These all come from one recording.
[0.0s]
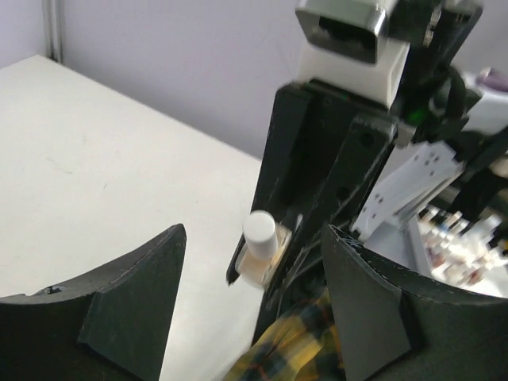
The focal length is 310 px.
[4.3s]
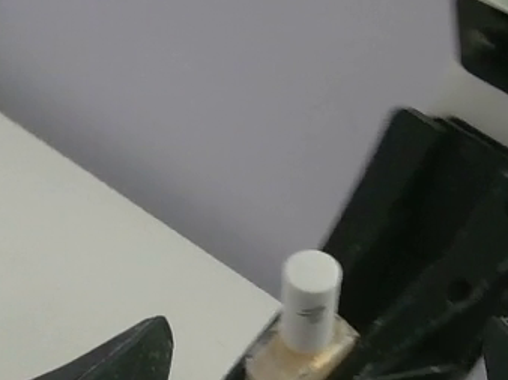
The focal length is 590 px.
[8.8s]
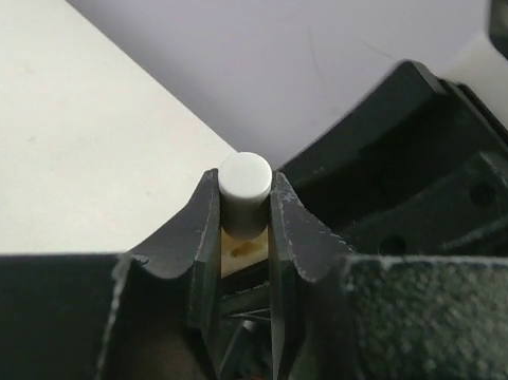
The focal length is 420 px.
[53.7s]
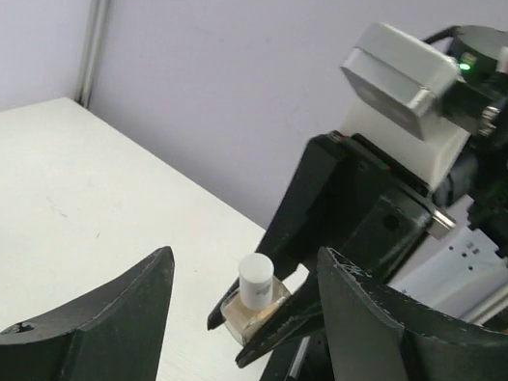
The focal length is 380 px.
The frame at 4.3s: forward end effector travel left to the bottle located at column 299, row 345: 1cm
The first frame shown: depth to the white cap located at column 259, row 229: 15cm
